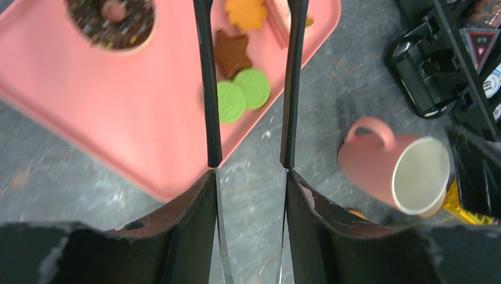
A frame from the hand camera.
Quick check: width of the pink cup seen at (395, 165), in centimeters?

7.6 centimeters

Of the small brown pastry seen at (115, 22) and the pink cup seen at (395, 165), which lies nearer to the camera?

the small brown pastry

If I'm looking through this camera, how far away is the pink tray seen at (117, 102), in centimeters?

24.5 centimeters

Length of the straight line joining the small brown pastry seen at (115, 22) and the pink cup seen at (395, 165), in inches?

11.2 inches

